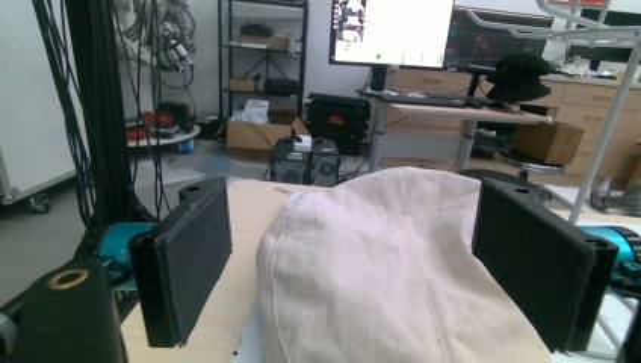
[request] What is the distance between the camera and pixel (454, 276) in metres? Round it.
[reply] 0.2
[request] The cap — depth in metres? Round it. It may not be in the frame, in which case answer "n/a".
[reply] 0.2
